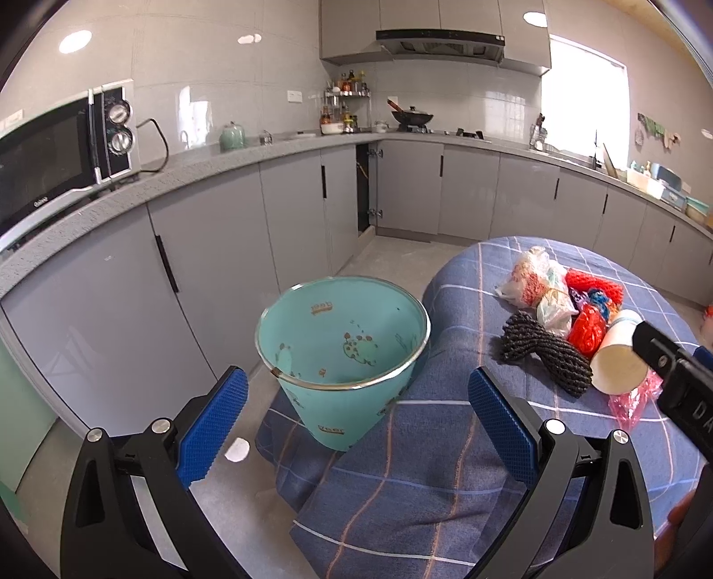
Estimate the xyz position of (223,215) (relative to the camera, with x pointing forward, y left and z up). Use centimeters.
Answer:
(65.4, 35.7, 20.9)

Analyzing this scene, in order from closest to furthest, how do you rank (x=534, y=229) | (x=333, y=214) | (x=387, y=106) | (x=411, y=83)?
1. (x=333, y=214)
2. (x=534, y=229)
3. (x=411, y=83)
4. (x=387, y=106)

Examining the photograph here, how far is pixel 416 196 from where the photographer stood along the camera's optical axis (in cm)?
180.1

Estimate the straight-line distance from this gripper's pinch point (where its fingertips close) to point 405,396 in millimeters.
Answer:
174

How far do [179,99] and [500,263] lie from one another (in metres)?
1.376

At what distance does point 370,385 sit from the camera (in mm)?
263

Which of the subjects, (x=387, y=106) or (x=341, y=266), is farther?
(x=387, y=106)

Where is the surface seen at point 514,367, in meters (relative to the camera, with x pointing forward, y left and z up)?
(0.242, -0.162, -0.076)

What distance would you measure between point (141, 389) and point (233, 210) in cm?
53.1

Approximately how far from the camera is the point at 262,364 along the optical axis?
98.2cm

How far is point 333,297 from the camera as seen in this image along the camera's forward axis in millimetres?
451

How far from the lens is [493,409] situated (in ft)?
0.269

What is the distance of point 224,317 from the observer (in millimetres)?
745

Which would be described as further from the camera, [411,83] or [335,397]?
[411,83]

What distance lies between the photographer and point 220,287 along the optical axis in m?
0.708

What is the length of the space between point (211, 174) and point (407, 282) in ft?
3.939

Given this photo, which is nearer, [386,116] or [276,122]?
[276,122]

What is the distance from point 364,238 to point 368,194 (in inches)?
14.17

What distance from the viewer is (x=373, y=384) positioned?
263 millimetres

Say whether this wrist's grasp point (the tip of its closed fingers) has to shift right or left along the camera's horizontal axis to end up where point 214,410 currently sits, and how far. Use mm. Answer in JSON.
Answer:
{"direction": "left", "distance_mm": 47}

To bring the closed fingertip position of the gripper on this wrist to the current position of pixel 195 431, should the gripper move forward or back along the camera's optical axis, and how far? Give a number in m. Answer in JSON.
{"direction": "back", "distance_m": 0.067}

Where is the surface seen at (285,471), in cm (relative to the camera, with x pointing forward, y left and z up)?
(40.8, 12.7, -32.0)

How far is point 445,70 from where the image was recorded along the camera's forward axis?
5.278ft

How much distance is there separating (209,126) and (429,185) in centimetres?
141.1

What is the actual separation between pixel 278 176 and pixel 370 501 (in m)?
0.898

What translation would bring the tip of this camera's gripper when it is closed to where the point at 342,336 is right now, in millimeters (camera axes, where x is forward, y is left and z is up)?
(362, 26, -44)

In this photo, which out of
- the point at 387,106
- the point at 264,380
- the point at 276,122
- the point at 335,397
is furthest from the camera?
the point at 387,106
